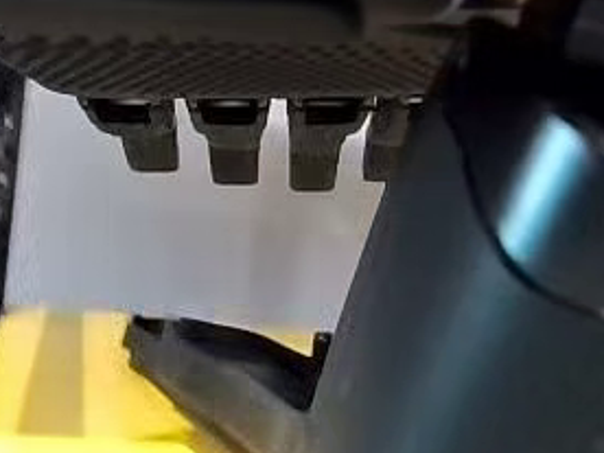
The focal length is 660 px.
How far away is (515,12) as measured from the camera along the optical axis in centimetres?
6.5

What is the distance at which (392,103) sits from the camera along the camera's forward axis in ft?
0.410

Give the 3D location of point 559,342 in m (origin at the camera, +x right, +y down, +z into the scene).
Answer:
(0.021, 0.009, 0.054)

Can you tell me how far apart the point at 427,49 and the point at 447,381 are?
0.125 feet

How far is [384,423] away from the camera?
70mm

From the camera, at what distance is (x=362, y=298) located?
0.259ft

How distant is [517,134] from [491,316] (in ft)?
0.052

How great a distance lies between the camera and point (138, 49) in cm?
9.1

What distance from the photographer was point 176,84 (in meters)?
0.102

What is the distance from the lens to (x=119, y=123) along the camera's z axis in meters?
0.131

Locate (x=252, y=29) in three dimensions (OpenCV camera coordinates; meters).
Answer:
(-0.005, -0.021, 0.069)

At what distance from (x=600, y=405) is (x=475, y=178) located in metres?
0.023

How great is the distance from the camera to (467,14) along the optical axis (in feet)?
0.223

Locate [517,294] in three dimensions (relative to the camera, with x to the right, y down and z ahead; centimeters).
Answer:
(1.7, 0.6, 5.4)

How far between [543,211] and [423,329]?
0.017 meters

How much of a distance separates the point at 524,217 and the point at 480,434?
0.020 meters

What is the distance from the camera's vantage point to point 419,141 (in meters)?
0.073
